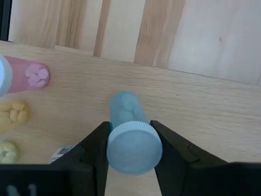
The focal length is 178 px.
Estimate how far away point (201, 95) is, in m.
0.143
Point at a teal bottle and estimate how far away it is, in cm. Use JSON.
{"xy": [130, 135], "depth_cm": 7.9}
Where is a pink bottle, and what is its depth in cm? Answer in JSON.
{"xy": [0, 74], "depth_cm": 9.0}
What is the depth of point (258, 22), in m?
0.175
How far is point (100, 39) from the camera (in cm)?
18.8
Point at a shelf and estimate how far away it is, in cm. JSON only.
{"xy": [240, 125], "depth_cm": 14.4}
